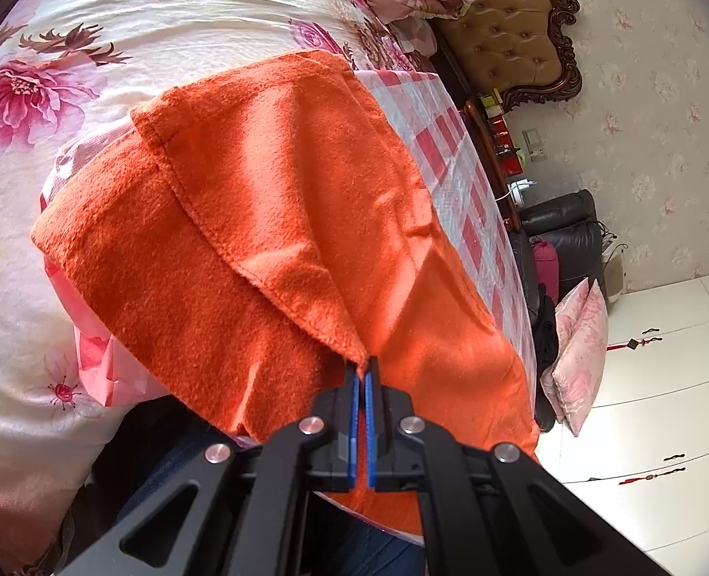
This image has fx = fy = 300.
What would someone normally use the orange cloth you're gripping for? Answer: It looks like a towel, normally used for drying or wiping things.
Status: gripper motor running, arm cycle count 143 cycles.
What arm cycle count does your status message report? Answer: The arm cycle count is 143 cycles.
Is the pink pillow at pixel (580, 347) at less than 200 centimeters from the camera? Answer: Yes.
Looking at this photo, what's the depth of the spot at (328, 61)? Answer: Around 16 centimeters.
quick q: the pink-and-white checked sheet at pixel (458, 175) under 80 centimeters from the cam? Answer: Yes.
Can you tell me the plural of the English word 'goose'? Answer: It's 'geese'.
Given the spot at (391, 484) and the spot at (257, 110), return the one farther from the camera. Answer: The spot at (257, 110).
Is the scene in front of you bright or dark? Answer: Bright
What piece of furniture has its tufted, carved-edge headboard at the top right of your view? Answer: Bed
